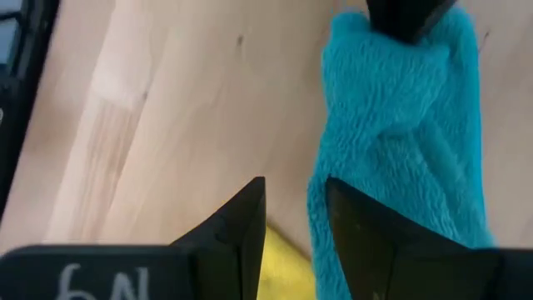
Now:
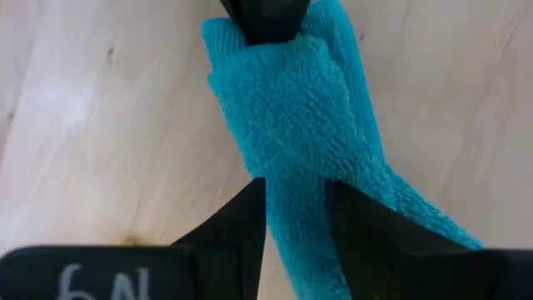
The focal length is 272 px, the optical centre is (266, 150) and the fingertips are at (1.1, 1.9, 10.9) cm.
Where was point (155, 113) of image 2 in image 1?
[278, 100]
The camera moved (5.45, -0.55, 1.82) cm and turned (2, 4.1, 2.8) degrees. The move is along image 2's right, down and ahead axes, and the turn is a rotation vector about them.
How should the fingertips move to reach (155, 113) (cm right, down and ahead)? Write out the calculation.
Same point in image 1: (278, 100)
Lens distortion: small
Without the rotation = (278, 100) rotated by (-2, -4.1, -2.8) degrees = (256, 110)
Shift in x = 256 − 155 = 101 px
Pixels from centre = 256 − 266 = -10 px
Depth = (focal length × move right − pixels from centre × move ahead) / shift = (272 × 5.45 − (-10) × 1.82) / 101 = (1482.4 − (-18.2)) / 101 = 1500.6 / 101 = 14.9 cm
Right of the camera = (x − centre x) × depth / focal length = (155 − 266) × 14.9 / 272 = -6.1 cm
Down from the camera = (y − centre y) × depth / focal length = (113 − 150) × 14.9 / 272 = -2.0 cm
From the fingertips = (right, down, depth) − fingertips = (-6.1, -2.0, 14.9) − (1.1, 1.9, 10.9) = (-7.2, -3.9, 4.0) cm
Is that point where the fingertips would close? no
